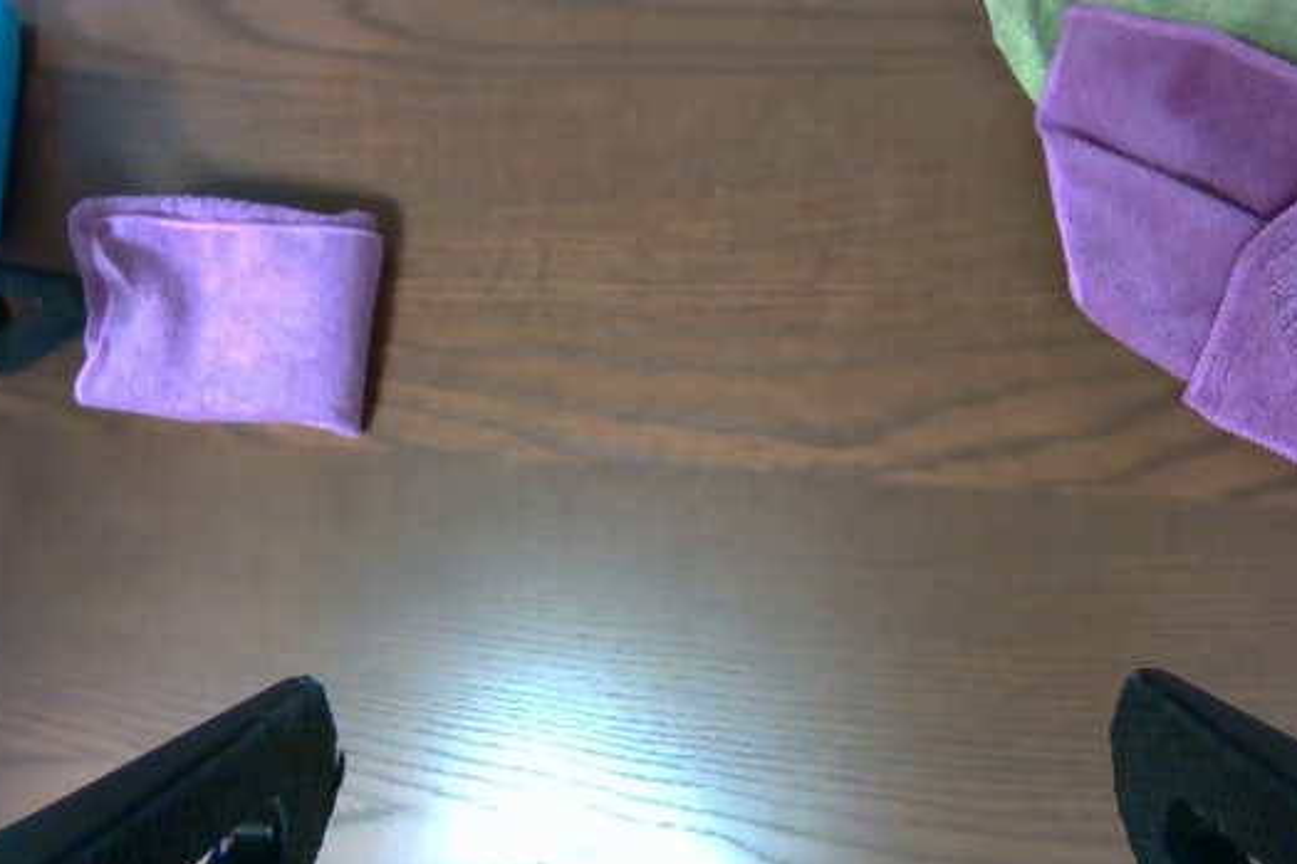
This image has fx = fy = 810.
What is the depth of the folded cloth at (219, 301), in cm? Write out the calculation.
Real size ≈ 11.1 cm
Edge pixels: (208, 421), (229, 199)
Size in pixels = sqrt((229 - 208)^2 + (421 - 199)^2) = 223 px
Distance from the camera = focal length * real size / size in pixels = 810 * 11.1 / 223 = 40.3 cm
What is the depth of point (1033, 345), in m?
0.353
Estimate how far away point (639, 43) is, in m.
0.399
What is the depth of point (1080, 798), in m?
0.338
